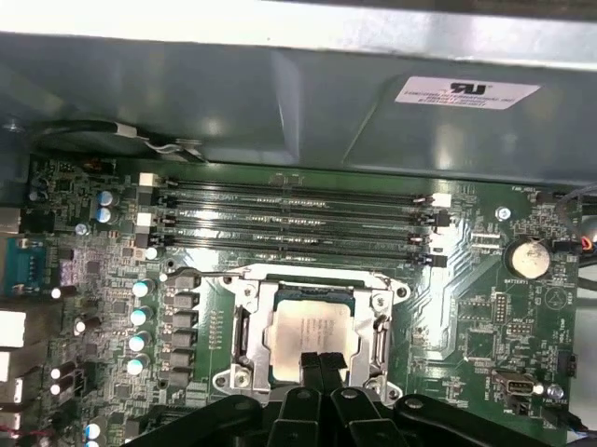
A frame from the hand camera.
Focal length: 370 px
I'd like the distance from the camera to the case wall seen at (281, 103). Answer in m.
approx. 0.112 meters
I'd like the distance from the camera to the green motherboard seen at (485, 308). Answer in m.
approx. 0.200 meters
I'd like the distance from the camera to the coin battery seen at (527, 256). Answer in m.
approx. 0.194 meters
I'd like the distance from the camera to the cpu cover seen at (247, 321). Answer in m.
approx. 0.196 meters
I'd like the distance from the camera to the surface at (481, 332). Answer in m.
approx. 0.200 meters
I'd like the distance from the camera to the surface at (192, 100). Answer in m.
approx. 0.117 meters
